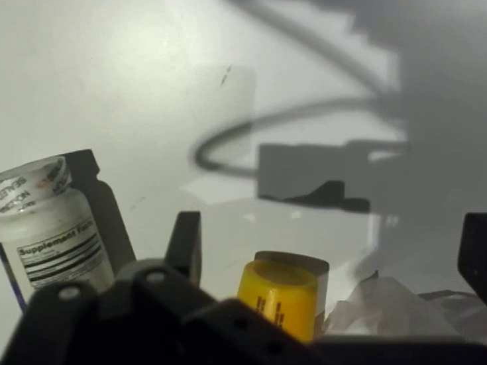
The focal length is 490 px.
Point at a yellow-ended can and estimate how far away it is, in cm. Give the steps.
Position in the image: (279, 286)
Edge pixels: (238, 290), (316, 307)
Size in the image = sqrt((316 - 238)^2 + (307 - 290)^2) = 80 px
Physical size: about 3.7 cm
Depth = focal length * physical size / size in the image = 490 * 3.7 / 80 = 22.7 cm
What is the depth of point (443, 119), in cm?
23.2
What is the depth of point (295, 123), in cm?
24.0
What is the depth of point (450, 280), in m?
0.253
